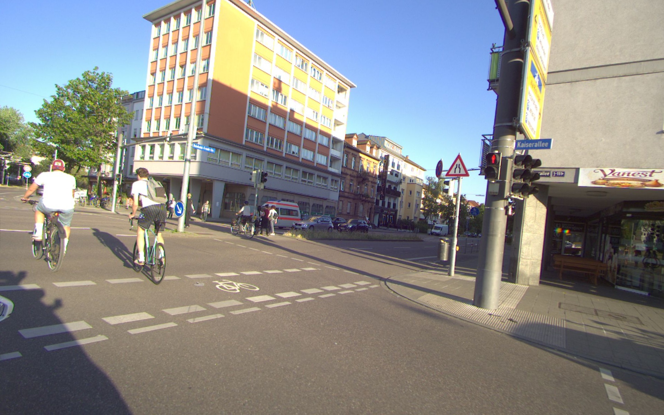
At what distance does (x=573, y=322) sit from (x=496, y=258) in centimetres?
188

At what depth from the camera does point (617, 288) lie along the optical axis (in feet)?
40.2

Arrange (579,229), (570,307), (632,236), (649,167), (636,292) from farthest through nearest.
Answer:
1. (579,229)
2. (632,236)
3. (636,292)
4. (649,167)
5. (570,307)

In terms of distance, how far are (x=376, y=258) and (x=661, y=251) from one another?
1085 cm

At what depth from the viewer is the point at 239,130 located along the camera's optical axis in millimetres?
38350

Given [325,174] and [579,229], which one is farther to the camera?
[325,174]

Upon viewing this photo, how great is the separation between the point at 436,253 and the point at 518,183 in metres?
16.5

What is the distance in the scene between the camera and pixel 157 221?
596 centimetres

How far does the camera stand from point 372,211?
66419 mm

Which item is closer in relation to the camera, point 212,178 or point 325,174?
point 212,178

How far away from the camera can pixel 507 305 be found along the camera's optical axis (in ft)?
25.2

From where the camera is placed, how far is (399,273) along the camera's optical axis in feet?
37.6

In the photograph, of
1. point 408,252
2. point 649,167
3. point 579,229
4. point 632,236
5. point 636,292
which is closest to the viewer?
point 649,167

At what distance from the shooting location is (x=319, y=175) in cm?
5084

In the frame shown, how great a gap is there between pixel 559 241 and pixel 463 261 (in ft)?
27.7

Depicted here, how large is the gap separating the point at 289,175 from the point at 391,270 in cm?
3546

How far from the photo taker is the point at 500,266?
23.4ft

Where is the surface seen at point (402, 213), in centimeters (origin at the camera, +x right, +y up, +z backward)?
(1597, 69, -7880)

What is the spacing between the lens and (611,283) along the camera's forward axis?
13.4m

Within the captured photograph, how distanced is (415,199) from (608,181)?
7088 cm

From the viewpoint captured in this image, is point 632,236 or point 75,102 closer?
point 632,236

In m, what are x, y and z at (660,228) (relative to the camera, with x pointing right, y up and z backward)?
(12.45, -0.43, -12.99)

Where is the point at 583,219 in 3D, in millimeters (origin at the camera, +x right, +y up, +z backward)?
(15978, -167, -21781)
